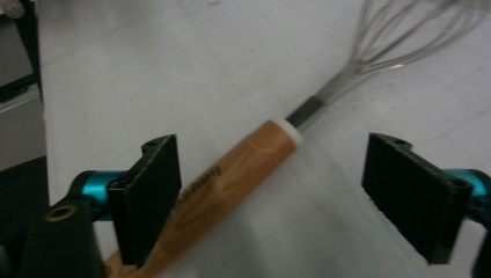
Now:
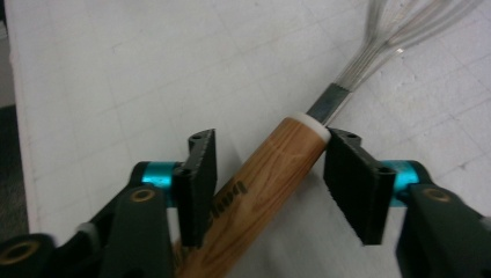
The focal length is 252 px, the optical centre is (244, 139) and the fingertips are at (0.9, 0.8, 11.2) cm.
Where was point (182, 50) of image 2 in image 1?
[189, 95]
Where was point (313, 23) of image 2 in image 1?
[303, 62]
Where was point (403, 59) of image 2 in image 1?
[391, 86]
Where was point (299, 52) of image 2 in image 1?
[292, 88]
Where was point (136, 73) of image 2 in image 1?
[149, 118]
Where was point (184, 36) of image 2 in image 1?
[191, 83]
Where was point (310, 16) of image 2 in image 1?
[301, 56]
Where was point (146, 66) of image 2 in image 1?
[158, 111]
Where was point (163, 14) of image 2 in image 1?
[172, 66]
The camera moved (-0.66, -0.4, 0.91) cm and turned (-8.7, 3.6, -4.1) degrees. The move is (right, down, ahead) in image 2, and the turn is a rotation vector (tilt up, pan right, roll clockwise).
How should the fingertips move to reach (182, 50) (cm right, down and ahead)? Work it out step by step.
Match in image 1: (189, 95)
Lens distortion: small
Without the rotation = (189, 95) rotated by (8.7, -3.6, 4.1) degrees = (174, 48)
Parallax in x = 174 - 182 = -8 px, too small to triangulate
Depth ~ 13.6 cm
Right of the camera = (x - centre x) * depth / focal length = (182 - 244) * 13.6 / 252 = -3.3 cm
Down from the camera = (y - centre y) * depth / focal length = (50 - 139) * 13.6 / 252 = -4.8 cm
Offset = (right, down, depth) - fingertips = (-3.3, -4.8, 13.6) - (0.9, 0.8, 11.2) = (-4.2, -5.6, 2.4) cm
Between the fingers? no
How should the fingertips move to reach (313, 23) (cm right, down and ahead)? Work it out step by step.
Match in image 1: (303, 62)
Lens distortion: small
Without the rotation = (303, 62) rotated by (8.7, -3.6, 4.1) degrees = (296, 23)
Parallax in x = 296 - 313 = -17 px
Pixels from centre = 296 - 244 = 52 px
Depth = (focal length * move right - pixels from centre * move ahead) / parallax = (252 * (-0.66) - 52 * 0.91) / (-17) = (-166.32 - 47.32) / (-17) = -213.64 / (-17) = 12.6 cm
Right of the camera = (x - centre x) * depth / focal length = (313 - 244) * 12.6 / 252 = 3.4 cm
Down from the camera = (y - centre y) * depth / focal length = (23 - 139) * 12.6 / 252 = -5.8 cm
Offset = (right, down, depth) - fingertips = (3.4, -5.8, 12.6) - (0.9, 0.8, 11.2) = (2.5, -6.6, 1.4) cm
Between the fingers? no
